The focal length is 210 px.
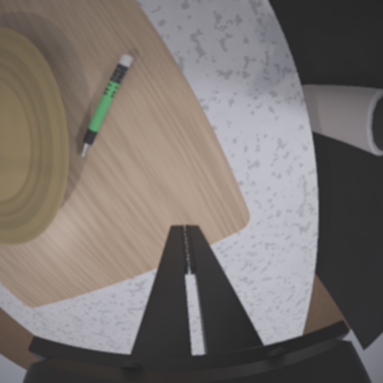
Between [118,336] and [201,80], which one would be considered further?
[118,336]

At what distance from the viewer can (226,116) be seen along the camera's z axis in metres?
0.183

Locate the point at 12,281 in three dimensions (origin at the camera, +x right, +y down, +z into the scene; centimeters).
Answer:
(-30.2, 15.9, 23.8)

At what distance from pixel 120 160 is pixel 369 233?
1.587ft

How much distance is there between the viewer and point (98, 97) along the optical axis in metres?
0.158

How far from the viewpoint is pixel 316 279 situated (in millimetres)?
1373

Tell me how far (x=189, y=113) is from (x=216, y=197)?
90 mm

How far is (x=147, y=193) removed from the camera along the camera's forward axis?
0.669ft

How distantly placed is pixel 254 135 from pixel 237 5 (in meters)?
0.131

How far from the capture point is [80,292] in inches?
10.12

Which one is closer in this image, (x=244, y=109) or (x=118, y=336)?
(x=244, y=109)

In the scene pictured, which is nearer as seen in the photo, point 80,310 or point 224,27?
point 224,27

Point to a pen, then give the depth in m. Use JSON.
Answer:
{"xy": [105, 101], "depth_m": 0.153}

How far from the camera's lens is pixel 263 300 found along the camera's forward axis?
0.315 m

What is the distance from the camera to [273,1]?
0.939 ft

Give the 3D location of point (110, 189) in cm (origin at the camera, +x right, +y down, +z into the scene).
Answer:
(-8.1, -0.2, 19.7)

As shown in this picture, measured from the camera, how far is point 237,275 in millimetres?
275

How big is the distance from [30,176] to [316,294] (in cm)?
209.3
